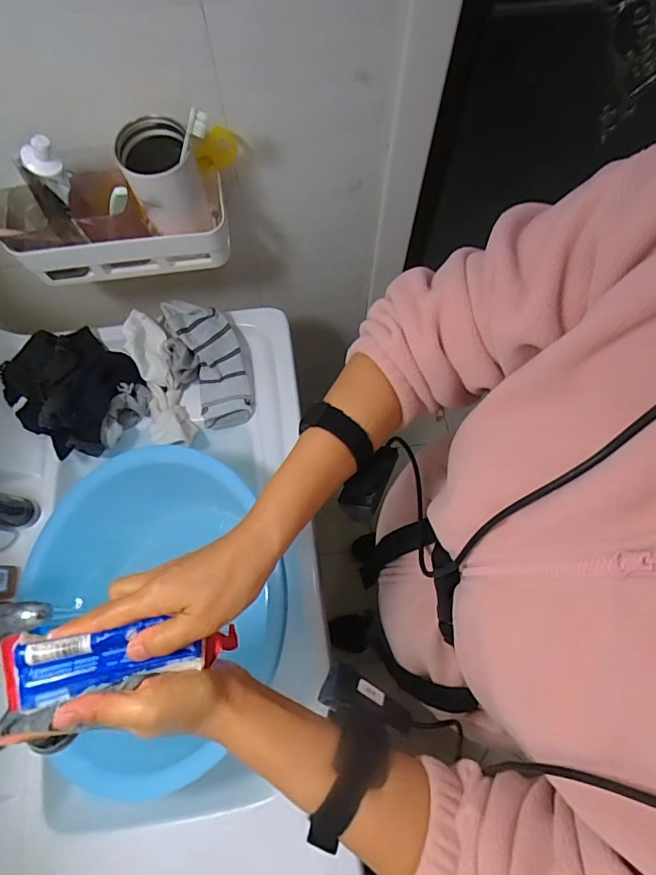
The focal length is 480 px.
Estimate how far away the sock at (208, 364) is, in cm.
69.7
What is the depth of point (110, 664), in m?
0.316
